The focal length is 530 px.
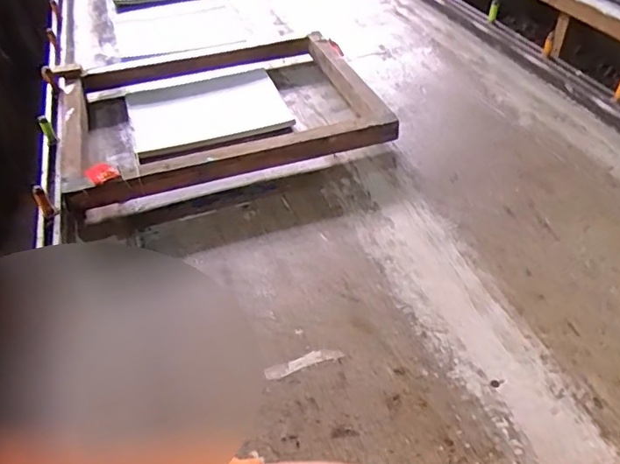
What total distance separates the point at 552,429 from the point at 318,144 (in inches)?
19.60

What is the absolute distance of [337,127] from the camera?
0.832m

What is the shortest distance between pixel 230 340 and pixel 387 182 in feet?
1.129

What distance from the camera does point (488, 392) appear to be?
0.533 meters

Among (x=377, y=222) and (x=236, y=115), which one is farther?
(x=236, y=115)

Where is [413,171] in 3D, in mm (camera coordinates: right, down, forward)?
(158, -93, 816)

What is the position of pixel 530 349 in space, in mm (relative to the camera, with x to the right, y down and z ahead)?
(232, 124, 560)

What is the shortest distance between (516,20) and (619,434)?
6.942 feet

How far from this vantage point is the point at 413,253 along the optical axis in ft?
2.210

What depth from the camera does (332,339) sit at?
1.926 feet

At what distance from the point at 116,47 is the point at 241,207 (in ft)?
2.262

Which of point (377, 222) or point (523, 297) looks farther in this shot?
point (377, 222)

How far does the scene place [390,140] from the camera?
2.804 feet

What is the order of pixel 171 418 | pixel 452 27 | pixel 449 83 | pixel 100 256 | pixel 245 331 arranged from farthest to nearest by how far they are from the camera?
1. pixel 452 27
2. pixel 449 83
3. pixel 100 256
4. pixel 245 331
5. pixel 171 418

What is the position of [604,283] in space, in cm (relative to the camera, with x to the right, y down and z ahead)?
(34.6, 6.0, 62.5)

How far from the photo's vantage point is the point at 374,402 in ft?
1.745

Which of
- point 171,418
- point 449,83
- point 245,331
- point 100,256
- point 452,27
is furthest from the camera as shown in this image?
point 452,27

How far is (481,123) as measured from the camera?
2.921 feet

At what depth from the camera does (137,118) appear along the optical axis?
1031mm

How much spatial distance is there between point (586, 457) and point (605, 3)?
4.014 ft

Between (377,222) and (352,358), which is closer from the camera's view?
(352,358)

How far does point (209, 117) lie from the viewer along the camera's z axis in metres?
1.053

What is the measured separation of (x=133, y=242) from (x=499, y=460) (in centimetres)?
52.1
